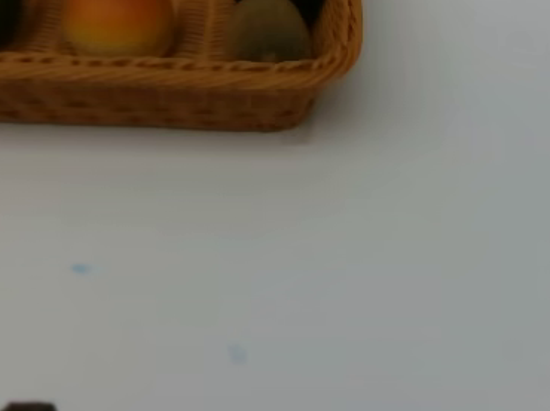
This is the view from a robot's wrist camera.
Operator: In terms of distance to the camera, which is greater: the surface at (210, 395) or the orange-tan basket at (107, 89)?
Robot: orange-tan basket at (107, 89)
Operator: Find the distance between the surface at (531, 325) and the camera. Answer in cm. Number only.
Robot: 41.5
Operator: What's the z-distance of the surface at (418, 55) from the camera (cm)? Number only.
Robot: 55.8
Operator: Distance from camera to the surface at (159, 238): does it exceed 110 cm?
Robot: no
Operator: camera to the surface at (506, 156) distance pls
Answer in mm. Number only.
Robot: 494
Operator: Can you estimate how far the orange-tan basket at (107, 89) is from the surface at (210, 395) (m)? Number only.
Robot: 0.171
